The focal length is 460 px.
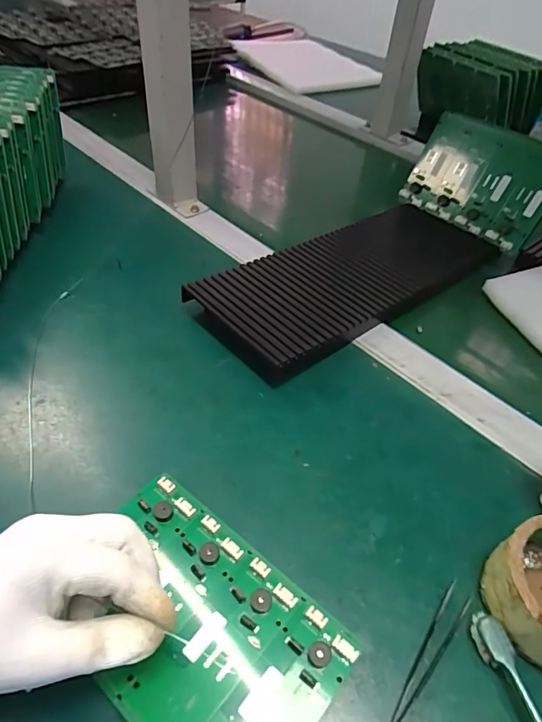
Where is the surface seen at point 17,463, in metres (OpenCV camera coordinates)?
(-0.202, 0.082, 0.353)

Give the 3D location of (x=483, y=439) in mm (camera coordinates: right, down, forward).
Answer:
(183, 69, 398)

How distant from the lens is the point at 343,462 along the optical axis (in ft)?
1.206

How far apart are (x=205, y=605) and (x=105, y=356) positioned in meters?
0.263

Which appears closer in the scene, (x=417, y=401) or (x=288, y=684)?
(x=288, y=684)

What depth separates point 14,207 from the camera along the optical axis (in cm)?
51.1

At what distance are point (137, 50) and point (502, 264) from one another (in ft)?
2.748

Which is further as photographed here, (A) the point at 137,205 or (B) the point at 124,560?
(A) the point at 137,205

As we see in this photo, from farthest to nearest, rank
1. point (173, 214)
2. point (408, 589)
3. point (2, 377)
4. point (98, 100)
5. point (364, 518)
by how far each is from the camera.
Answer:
point (98, 100), point (173, 214), point (2, 377), point (364, 518), point (408, 589)

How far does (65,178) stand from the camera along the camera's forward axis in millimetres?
670

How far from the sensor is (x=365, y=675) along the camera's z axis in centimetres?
26.5

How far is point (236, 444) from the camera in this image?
0.377 meters

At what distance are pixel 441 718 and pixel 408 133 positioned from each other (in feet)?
2.924

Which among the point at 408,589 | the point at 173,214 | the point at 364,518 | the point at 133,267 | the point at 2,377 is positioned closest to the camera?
the point at 408,589

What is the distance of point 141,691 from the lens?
0.245m

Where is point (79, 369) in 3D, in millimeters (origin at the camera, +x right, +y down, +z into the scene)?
(-183, 9, 432)

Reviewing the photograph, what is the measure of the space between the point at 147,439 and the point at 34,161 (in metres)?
0.387

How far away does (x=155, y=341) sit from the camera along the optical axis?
0.469 meters

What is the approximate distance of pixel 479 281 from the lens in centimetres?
56.2

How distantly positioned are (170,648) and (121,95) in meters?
0.934

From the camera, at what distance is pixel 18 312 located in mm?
473

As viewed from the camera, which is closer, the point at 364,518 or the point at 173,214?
the point at 364,518

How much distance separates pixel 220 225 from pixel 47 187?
8.61 inches
